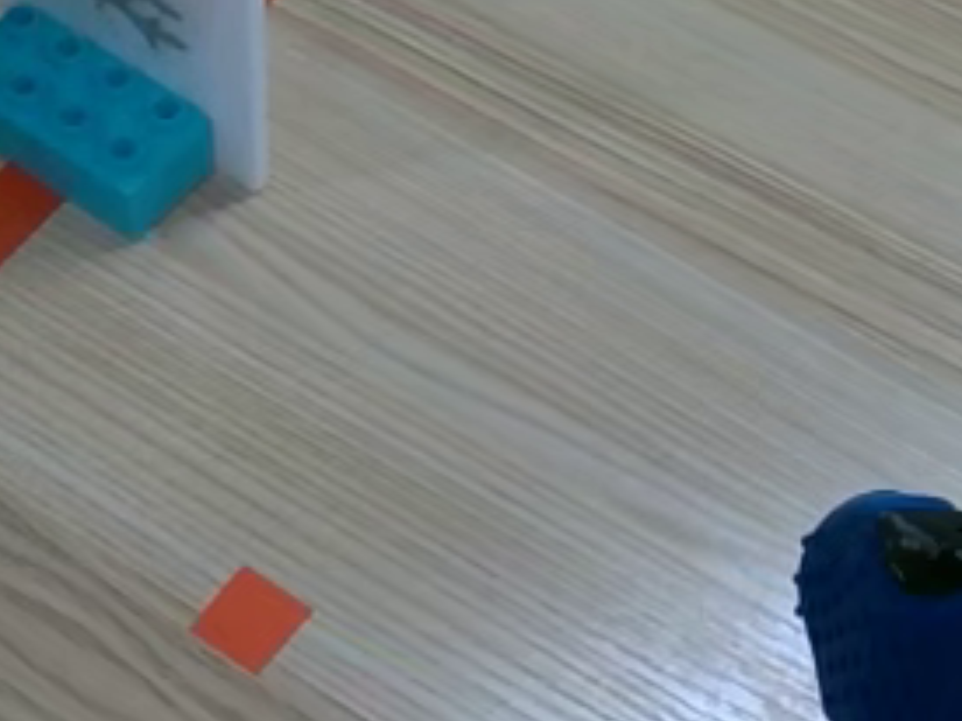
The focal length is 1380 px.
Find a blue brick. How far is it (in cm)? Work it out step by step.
Location: (124, 145)
Endpoints: (39, 176), (116, 59)
Size in pixels = sqrt((116 - 39)**2 + (176 - 59)**2) = 140 px
True size ~ 3.5 cm
Depth = focal length * true size / size in pixels = 1380 * 3.5 / 140 = 34.5 cm
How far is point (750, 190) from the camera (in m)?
0.384
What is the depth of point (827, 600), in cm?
11.0
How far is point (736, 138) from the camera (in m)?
0.392
